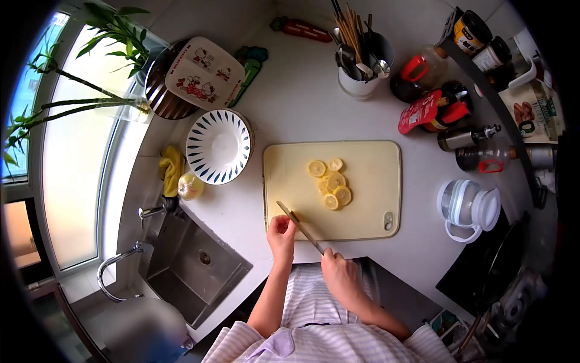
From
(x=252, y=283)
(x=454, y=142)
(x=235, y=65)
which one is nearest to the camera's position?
(x=454, y=142)

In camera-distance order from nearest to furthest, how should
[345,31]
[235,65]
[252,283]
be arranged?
[345,31], [235,65], [252,283]

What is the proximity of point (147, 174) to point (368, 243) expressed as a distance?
0.782 m

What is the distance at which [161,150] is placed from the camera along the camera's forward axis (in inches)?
21.13

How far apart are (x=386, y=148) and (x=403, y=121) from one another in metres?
0.096

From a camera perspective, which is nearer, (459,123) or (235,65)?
(459,123)

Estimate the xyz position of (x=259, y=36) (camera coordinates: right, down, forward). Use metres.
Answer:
(-0.092, -0.495, 0.506)

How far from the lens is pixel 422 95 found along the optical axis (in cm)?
36.6

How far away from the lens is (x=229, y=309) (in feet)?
1.914

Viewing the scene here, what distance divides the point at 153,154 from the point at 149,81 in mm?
290

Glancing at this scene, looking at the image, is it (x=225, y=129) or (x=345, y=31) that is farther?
(x=225, y=129)

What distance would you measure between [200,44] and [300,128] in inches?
15.13

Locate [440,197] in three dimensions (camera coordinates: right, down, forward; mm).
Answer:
(470, 57, 420)

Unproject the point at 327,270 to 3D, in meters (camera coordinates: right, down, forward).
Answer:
(0.087, 0.196, 0.358)

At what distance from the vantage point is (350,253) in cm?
49.2

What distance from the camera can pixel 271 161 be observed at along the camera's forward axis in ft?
1.696

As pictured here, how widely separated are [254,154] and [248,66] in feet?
0.952

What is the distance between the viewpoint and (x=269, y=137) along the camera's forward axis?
1.686ft

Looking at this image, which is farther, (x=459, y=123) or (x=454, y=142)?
(x=454, y=142)

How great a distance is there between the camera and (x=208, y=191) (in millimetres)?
564

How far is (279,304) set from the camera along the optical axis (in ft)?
1.225

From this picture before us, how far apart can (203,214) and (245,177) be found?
20.6 centimetres

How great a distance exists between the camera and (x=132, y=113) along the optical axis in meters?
0.400
